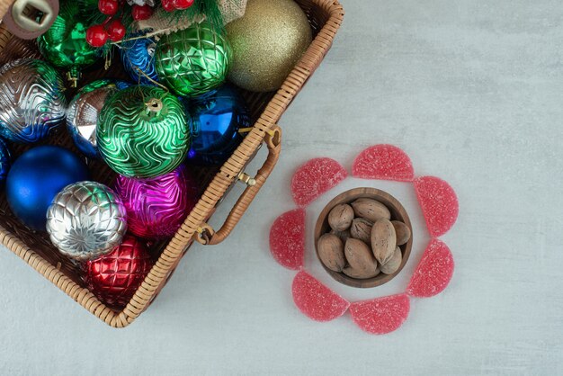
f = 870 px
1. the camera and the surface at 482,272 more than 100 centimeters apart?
Nope
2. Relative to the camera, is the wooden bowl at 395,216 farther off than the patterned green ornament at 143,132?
Yep
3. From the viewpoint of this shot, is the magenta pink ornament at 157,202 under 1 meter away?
Yep
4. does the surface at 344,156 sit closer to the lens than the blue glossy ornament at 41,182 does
Nope
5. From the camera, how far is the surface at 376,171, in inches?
Approximately 28.9 inches
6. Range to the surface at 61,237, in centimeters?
Approximately 61.8 centimeters
